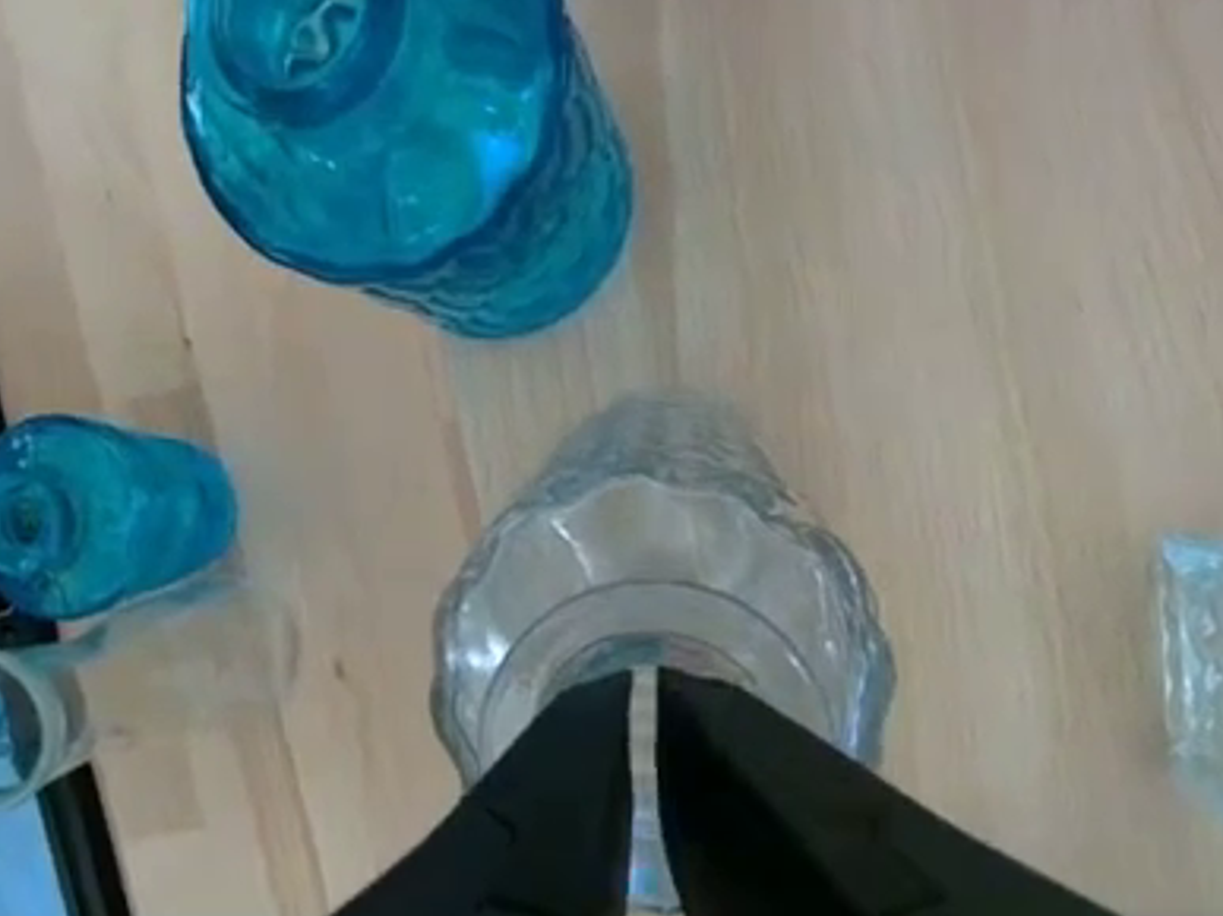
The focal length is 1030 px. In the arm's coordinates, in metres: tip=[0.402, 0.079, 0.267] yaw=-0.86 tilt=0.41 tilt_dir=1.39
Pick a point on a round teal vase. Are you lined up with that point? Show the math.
Round teal vase: pixel (412, 140)
Going straight down, the gripper lands at: (627, 721)
Offset right in the picture: about -0.036 m
Offset up in the picture: about 0.075 m
Picture right, in the arm's axes = (cos(yaw), sin(yaw)) = (cos(-0.86), sin(-0.86)) = (0.652, -0.758)
Picture up, in the arm's axes = (-sin(yaw), cos(yaw)) = (0.758, 0.652)
Move = offset right * picture right + offset up * picture up = -0.036 * (0.652, -0.758) + 0.075 * (0.758, 0.652) = (0.033, 0.076) m
Goal = tip + move = (0.402, 0.079) + (0.033, 0.076) = (0.435, 0.155) m
Distance to move = sqrt(0.033^2 + 0.076^2) = 0.083 m
Lined up (within 0.02 m)? 0.083 >= 0.02, so no
